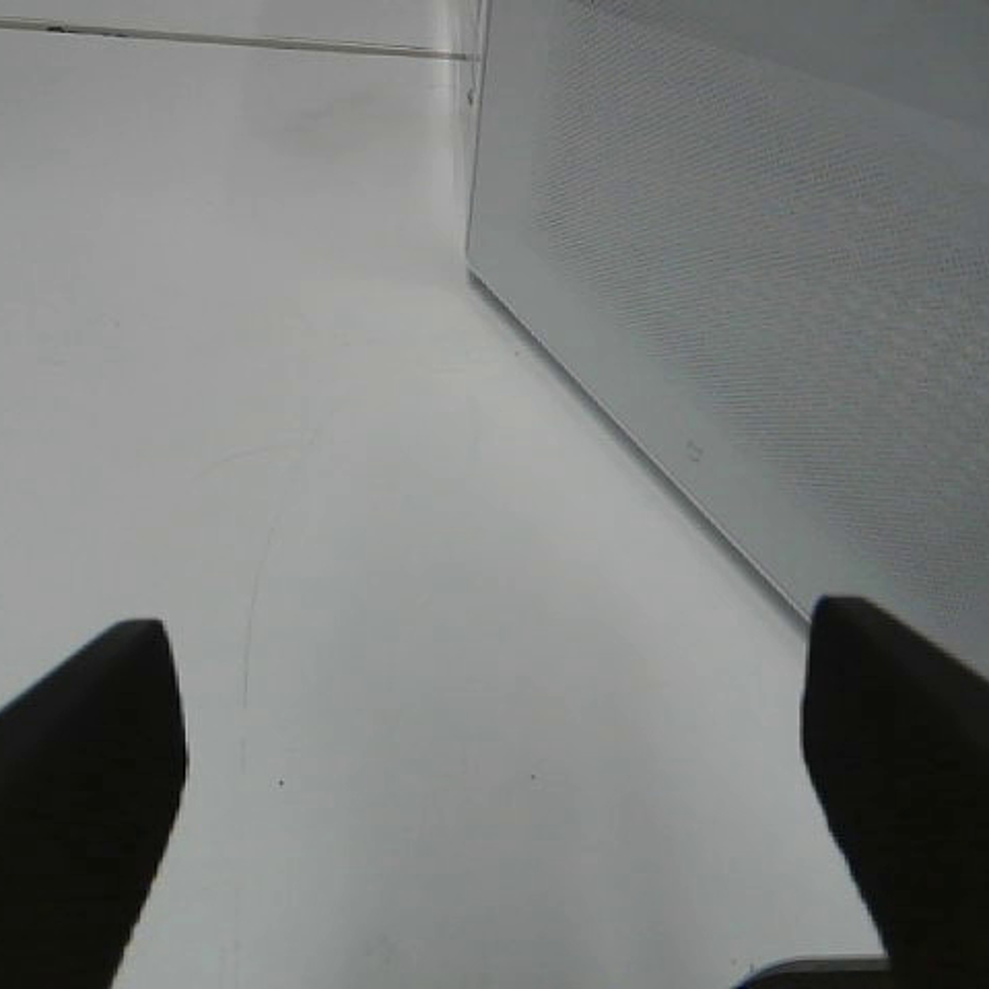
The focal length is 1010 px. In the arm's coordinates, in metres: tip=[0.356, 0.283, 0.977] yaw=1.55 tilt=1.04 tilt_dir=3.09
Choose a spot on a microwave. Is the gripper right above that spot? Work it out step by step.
Microwave: at (831, 310)
Spot straight below the gripper: below the picture
Error right in the picture ≈ 0.118 m
Error up in the picture ≈ 0.192 m
Picture right, in the arm's axes = (cos(yaw), sin(yaw)) = (cos(1.55), sin(1.55)) = (0.021, 1.000)
Picture up, in the arm's axes = (-sin(yaw), cos(yaw)) = (-1.000, 0.021)
Move = error right × picture right + error up × picture up = 0.118 × (0.021, 1.000) + 0.192 × (-1.000, 0.021) = (-0.190, 0.122) m
Goal = tip + move = (0.356, 0.283) + (-0.190, 0.122) = (0.166, 0.405) m
Length of the move = √((-0.190)² + 0.122²) = 0.226 m
Lined up (within 0.02 m)? 0.226 ≥ 0.02, so no
